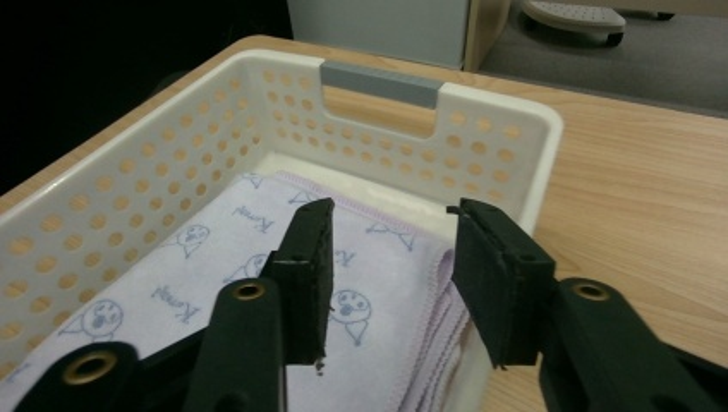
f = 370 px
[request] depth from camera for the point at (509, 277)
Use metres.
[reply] approximately 0.072 m
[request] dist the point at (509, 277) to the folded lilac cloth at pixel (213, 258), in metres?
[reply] approximately 0.171 m
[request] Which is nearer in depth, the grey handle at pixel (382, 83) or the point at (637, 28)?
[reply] the grey handle at pixel (382, 83)
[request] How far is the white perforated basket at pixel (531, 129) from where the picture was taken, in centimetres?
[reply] approximately 18.6 cm
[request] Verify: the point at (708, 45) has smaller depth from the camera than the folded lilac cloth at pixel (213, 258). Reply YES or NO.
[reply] NO
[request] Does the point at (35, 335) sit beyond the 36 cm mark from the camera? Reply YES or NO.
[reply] NO
